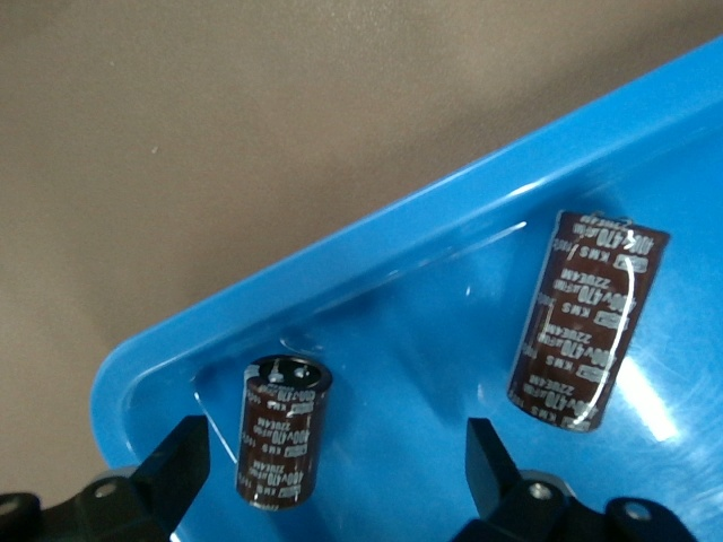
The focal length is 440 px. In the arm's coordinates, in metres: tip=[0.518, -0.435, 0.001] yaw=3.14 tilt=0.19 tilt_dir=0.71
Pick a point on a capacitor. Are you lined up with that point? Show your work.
Capacitor: pixel (284, 431)
Spot straight below the gripper: (340, 433)
Offset right in the picture ≈ -0.012 m
Offset up in the picture ≈ 0.017 m
Picture right, in the arm's axes = (cos(yaw), sin(yaw)) = (cos(3.14), sin(3.14)) = (-1.000, 0.002)
Picture up, in the arm's axes = (-sin(yaw), cos(yaw)) = (-0.002, -1.000)
Move = offset right × picture right + offset up × picture up = -0.012 × (-1.000, 0.002) + 0.017 × (-0.002, -1.000) = (0.012, -0.017) m
New position = tip + move = (0.518, -0.435) + (0.012, -0.017) = (0.530, -0.452) m
Length of the move = √(0.012² + (-0.017)²) = 0.021 m
Lined up (within 0.02 m)? 0.021 ≥ 0.02, so no
